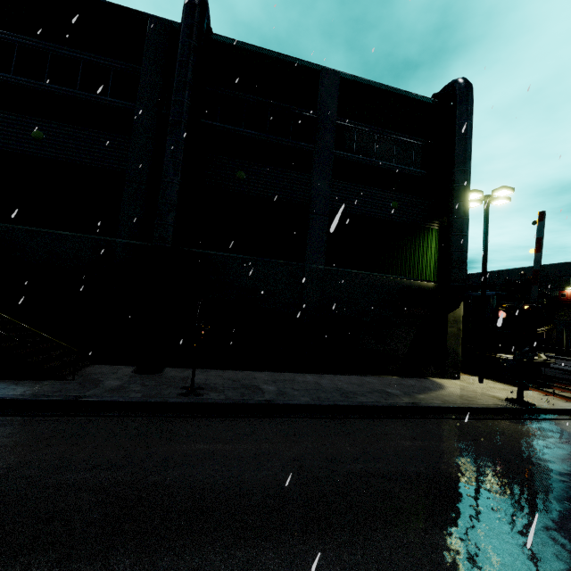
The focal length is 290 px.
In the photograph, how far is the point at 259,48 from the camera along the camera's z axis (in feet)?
44.2

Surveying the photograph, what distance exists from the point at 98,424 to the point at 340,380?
28.7 ft

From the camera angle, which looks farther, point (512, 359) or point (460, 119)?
point (460, 119)

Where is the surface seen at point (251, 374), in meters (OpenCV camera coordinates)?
(-1.42, 3.68, 11.84)

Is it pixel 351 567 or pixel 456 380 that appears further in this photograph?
pixel 456 380

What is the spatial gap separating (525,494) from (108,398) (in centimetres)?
951

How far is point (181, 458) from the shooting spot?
218 inches

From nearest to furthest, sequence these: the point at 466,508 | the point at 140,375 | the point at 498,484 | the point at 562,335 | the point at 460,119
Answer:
the point at 466,508
the point at 498,484
the point at 140,375
the point at 460,119
the point at 562,335

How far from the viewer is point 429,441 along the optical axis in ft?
24.4

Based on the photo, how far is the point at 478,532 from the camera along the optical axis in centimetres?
428

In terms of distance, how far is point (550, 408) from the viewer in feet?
35.4

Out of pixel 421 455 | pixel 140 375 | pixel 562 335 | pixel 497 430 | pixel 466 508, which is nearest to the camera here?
pixel 466 508

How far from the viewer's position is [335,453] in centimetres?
629

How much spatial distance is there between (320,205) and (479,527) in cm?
1207

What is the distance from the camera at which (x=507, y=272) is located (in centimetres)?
5656

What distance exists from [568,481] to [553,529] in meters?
2.37

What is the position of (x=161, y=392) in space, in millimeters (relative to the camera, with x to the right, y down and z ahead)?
(-3709, 3177, 8508)

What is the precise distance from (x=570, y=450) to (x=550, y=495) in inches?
138

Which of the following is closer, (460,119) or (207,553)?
(207,553)

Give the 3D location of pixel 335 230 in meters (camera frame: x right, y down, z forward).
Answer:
(2.43, -2.70, 14.03)

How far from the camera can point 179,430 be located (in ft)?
22.0

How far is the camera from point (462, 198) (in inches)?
555

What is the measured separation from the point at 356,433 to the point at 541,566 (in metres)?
4.05
